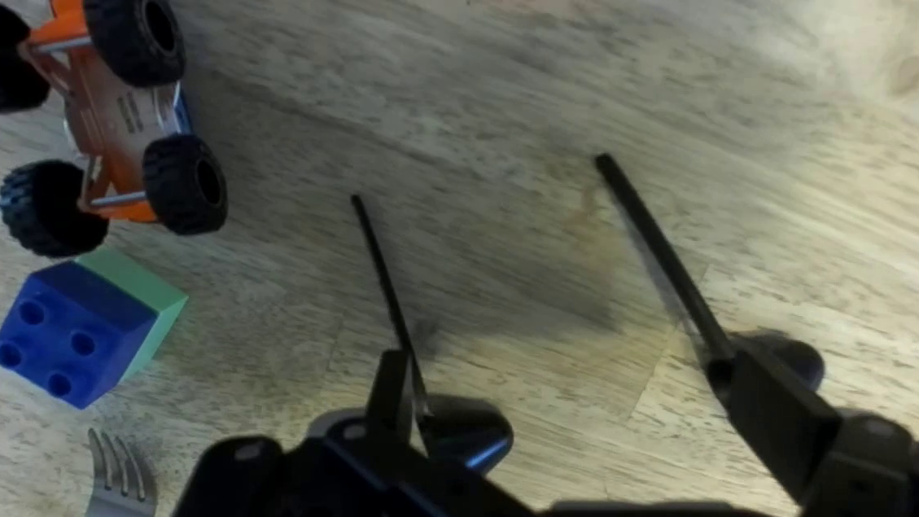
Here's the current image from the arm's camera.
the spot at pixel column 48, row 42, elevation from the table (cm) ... 4.1
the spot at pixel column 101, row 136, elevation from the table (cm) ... 3.1
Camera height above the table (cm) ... 19.5
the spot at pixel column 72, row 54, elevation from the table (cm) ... 3.5
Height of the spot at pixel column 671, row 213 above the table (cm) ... 0.0
